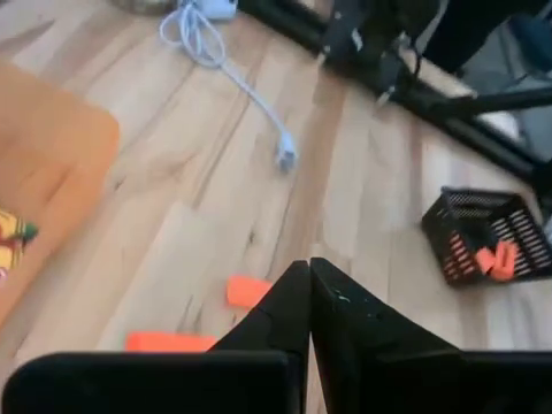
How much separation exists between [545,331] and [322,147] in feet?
1.124

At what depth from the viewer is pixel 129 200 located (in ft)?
0.976

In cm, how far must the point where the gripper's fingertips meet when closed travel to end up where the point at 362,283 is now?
26.1

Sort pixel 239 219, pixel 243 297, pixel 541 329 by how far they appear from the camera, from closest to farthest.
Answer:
pixel 243 297, pixel 239 219, pixel 541 329

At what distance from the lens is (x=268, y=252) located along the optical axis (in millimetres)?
328

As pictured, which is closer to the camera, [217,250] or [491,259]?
[217,250]

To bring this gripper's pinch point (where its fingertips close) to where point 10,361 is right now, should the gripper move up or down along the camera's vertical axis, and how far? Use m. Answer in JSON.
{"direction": "down", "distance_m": 0.070}

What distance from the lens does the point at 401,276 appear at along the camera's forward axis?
381 millimetres

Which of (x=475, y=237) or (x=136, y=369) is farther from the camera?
(x=475, y=237)

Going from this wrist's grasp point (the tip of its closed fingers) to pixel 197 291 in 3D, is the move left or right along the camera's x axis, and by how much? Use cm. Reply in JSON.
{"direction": "left", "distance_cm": 7.0}

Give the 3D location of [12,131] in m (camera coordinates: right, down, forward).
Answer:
(-0.200, -0.057, 0.281)

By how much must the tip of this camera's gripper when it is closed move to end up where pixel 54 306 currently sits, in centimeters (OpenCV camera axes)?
(-15.3, 4.4, 12.8)

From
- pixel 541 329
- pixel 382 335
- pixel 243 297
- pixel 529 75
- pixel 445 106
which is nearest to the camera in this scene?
pixel 382 335

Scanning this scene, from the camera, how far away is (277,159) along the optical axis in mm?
388

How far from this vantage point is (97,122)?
25.3cm

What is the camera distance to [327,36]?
0.516m

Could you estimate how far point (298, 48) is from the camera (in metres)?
0.519

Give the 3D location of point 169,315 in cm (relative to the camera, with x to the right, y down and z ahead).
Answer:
(-7.6, 7.8, 26.5)

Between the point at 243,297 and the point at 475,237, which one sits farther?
the point at 475,237

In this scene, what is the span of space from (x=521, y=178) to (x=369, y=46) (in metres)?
0.334

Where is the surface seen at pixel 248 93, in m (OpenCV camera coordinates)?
(-0.031, -0.129, 0.426)

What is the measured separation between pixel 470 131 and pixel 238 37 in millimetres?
377

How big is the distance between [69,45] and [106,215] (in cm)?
18.7

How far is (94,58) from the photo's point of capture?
35.8 cm

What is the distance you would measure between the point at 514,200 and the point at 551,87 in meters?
0.170

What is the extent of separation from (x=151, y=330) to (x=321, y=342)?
201mm

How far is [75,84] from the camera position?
0.333 meters
